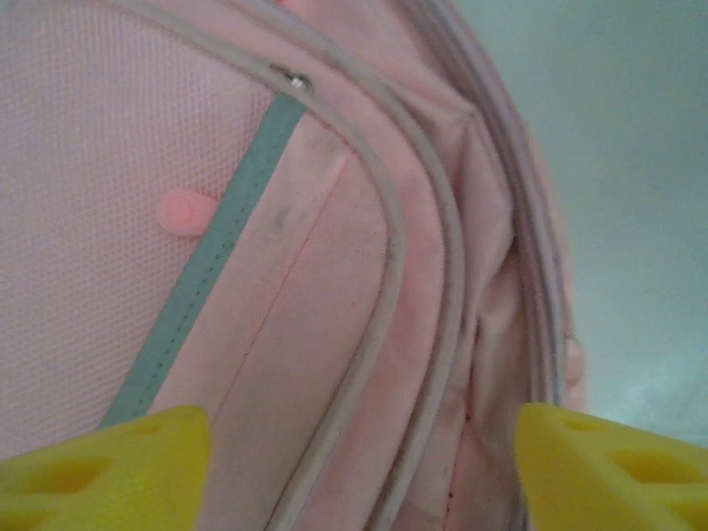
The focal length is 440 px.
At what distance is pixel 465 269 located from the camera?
0.149 metres

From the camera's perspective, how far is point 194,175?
12.7 cm

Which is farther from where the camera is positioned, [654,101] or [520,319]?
[654,101]

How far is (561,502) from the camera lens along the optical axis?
7.5 centimetres

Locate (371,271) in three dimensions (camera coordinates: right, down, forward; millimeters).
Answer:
(5, 2, 126)

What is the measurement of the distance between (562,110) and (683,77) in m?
0.063

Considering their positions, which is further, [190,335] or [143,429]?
[190,335]

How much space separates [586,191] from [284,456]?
184 mm

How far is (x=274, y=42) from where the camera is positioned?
14.6 cm

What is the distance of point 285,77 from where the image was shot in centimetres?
13.1

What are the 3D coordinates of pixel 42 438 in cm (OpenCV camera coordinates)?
(-8.7, 4.8, 12.0)

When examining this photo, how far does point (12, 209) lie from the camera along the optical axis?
12.2 cm

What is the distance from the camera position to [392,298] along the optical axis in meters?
0.126

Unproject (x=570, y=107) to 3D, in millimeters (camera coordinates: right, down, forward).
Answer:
(106, -77, 212)

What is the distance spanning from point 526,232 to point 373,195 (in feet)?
0.179

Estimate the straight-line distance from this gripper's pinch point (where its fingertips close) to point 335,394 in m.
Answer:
0.030

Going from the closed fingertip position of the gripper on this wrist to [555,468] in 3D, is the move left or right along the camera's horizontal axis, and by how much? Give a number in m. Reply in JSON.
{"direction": "right", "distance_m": 0.034}

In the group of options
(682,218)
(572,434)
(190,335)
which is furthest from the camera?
(682,218)

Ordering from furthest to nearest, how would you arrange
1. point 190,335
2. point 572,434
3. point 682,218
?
point 682,218 > point 190,335 > point 572,434

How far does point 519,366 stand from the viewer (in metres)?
0.143

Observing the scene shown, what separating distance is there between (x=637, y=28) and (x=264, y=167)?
0.210m

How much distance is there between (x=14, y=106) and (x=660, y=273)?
266 millimetres

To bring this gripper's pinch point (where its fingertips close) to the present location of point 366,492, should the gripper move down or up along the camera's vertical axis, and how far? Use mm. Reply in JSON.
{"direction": "down", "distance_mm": 32}

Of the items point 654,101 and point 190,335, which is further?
point 654,101

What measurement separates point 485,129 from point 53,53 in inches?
5.48

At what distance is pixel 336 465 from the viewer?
12.7cm

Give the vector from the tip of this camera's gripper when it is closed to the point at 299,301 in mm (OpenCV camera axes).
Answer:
(-17, -25, 30)
